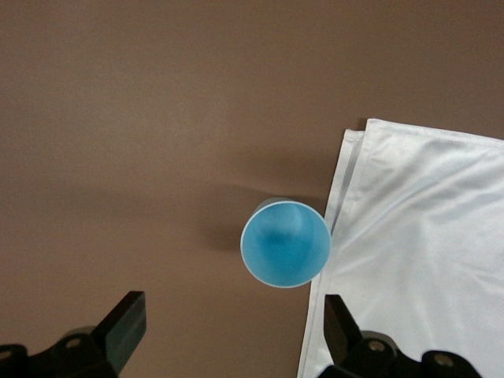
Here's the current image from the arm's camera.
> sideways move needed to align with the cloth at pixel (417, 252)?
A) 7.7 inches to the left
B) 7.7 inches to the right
B
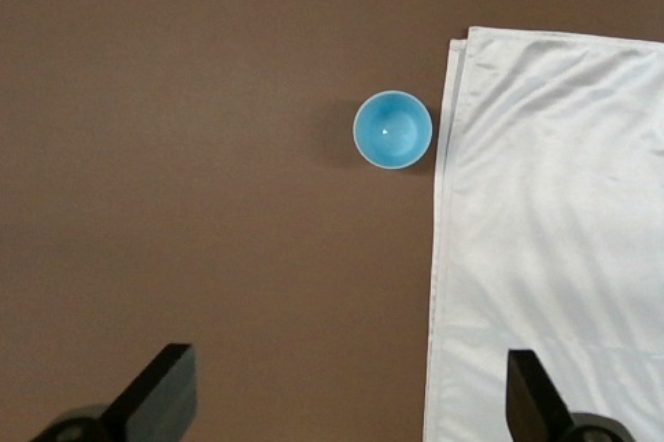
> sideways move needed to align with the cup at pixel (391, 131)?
0.6 inches to the right
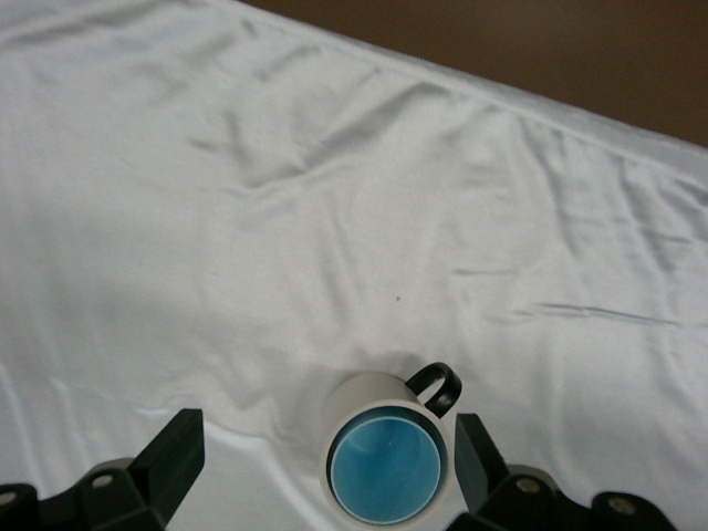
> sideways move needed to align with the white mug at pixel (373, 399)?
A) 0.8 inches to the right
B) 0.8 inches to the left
A
